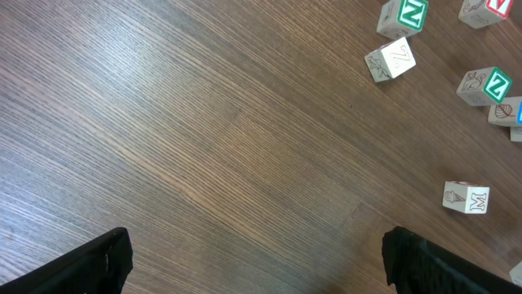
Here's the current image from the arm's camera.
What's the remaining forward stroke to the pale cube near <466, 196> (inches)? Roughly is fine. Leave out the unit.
6
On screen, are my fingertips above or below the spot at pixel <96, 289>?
above
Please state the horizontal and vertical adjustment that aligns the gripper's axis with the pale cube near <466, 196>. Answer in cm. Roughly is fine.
right by 22 and down by 10
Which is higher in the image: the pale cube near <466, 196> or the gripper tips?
the pale cube near <466, 196>
